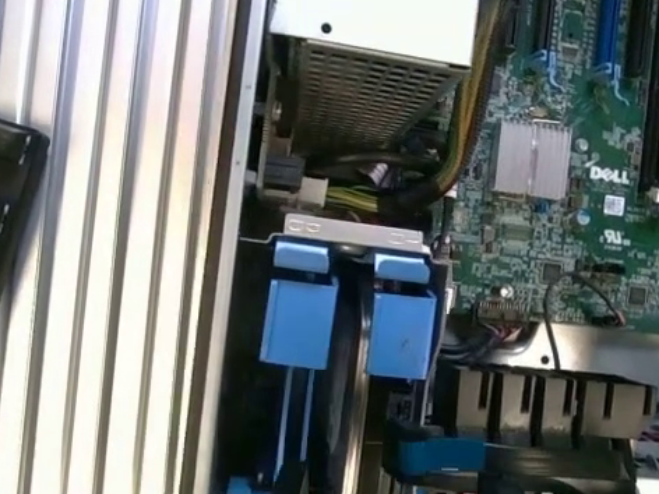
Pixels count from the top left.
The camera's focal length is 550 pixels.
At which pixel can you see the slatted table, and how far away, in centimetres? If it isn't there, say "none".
(115, 201), 32.1 cm
